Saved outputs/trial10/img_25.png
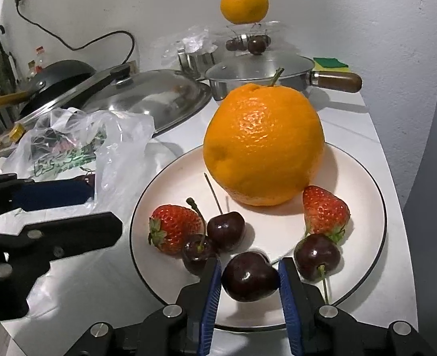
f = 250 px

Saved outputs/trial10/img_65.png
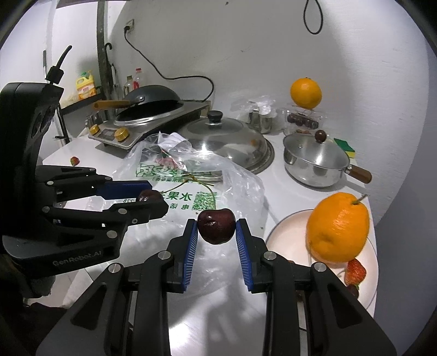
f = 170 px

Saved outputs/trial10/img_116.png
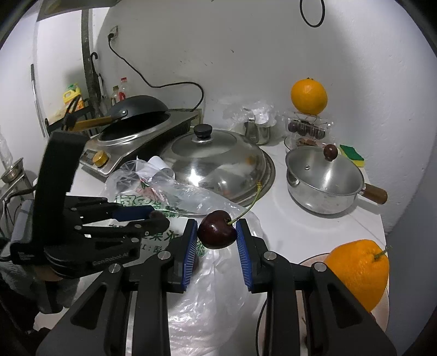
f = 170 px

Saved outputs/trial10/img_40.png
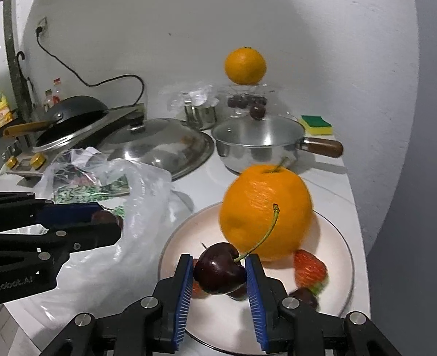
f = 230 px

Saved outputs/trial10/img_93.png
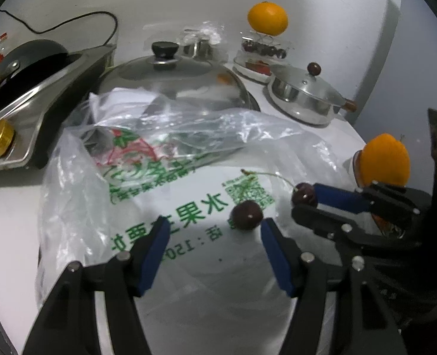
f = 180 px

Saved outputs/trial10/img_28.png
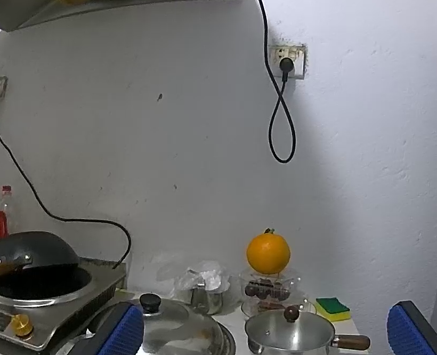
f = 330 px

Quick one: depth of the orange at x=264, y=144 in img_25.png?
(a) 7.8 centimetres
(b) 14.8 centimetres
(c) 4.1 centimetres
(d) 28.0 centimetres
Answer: b
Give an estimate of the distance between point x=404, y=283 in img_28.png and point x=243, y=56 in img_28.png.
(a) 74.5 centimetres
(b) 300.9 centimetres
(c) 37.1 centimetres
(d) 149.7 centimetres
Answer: a
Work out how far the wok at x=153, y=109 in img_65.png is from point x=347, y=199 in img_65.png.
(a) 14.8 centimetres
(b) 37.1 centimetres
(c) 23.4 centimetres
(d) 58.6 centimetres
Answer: d
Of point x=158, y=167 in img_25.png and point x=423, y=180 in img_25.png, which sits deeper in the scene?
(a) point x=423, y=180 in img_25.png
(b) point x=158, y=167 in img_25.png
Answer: a
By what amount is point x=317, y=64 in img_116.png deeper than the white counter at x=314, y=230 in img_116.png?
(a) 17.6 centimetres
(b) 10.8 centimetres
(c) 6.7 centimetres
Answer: b
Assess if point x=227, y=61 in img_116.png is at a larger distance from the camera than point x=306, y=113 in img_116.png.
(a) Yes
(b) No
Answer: a
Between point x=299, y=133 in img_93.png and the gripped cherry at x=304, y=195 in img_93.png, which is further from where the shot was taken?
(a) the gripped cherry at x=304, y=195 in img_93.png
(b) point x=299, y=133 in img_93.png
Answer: b
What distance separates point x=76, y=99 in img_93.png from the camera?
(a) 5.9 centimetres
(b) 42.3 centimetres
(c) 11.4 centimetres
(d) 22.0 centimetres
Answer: d
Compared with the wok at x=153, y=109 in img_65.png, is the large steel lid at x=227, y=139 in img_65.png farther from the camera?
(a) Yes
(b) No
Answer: b
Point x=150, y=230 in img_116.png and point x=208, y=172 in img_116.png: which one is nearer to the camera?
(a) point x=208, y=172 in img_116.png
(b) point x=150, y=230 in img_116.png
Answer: b
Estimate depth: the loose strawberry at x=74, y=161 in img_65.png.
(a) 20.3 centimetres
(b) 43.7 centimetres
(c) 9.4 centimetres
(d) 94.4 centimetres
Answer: b
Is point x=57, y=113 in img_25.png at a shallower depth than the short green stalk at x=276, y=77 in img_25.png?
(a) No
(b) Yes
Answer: a
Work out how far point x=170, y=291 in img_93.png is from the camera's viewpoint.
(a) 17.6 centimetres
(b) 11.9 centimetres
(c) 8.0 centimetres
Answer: b
